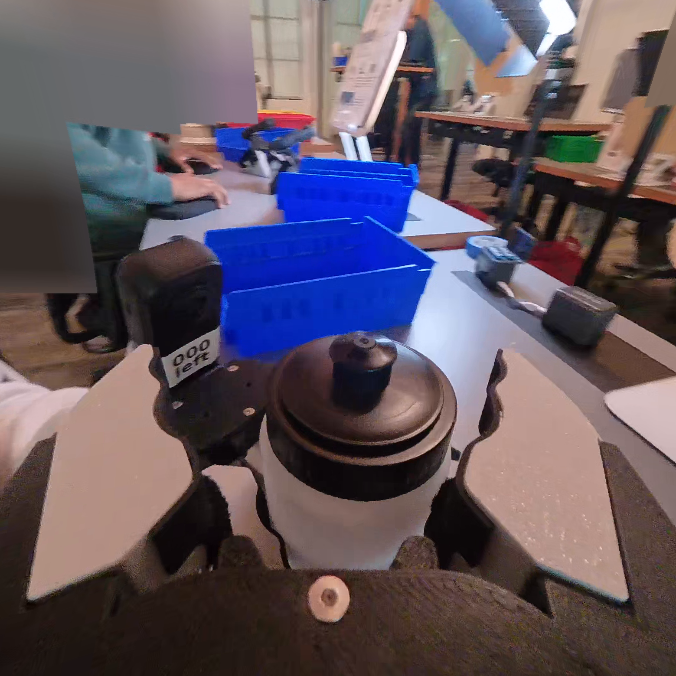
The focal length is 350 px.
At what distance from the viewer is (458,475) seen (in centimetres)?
7.3

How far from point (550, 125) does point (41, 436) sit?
104.35 inches

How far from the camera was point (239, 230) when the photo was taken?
0.555 metres

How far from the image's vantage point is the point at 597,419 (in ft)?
1.298

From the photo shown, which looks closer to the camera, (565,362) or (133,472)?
(133,472)

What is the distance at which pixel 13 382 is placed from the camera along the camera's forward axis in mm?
303

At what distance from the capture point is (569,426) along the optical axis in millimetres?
86

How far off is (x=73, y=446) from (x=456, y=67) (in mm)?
6713

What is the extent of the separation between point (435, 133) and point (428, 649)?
11.139 feet

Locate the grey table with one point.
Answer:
[470, 324]

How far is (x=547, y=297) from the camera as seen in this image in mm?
636

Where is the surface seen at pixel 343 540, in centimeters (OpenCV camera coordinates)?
(0.2, 6.8, 11.3)

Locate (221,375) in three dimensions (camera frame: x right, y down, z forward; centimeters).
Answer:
(-7.1, 2.4, 21.1)

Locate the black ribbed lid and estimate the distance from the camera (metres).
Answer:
[360, 428], 0.101 metres

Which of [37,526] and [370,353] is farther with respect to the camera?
[370,353]

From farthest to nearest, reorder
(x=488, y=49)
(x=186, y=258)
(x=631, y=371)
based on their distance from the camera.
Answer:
1. (x=488, y=49)
2. (x=631, y=371)
3. (x=186, y=258)

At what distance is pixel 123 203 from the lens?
0.781 m

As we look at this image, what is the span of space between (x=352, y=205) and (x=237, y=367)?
2.063 feet

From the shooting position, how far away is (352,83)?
107.3 centimetres

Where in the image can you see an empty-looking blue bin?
(317, 275)
